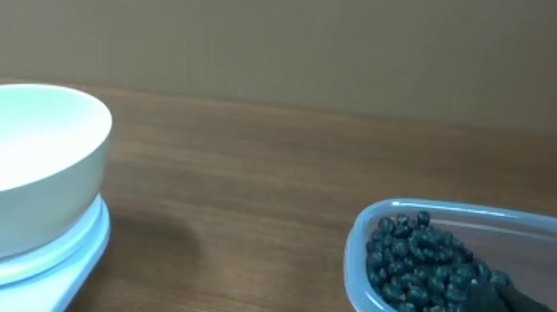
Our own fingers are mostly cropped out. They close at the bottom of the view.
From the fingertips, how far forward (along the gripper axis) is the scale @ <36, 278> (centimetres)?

18cm

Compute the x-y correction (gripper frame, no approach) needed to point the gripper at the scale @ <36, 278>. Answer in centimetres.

Left 13cm, down 15cm

